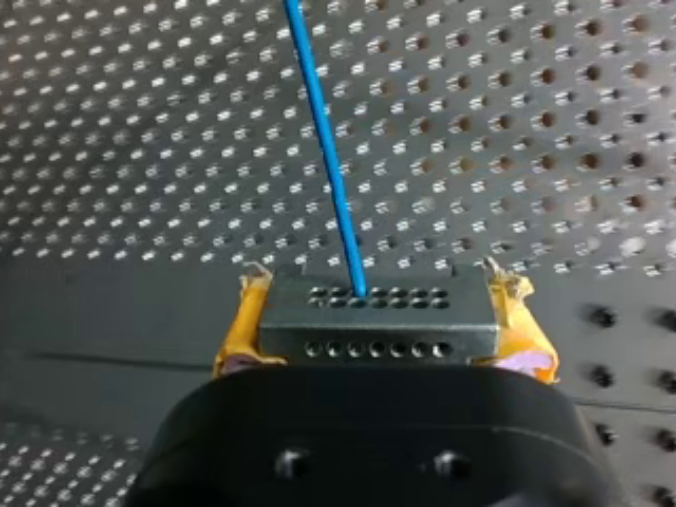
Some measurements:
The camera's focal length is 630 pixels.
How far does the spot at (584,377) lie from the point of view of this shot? 0.311 metres.
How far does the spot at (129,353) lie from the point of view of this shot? 0.410 metres.
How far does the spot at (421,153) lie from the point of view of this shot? 0.332 metres.
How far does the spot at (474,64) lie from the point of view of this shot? 0.319 metres.
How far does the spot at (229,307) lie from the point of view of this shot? 0.379 metres.
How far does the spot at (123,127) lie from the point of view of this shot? 0.396 metres.
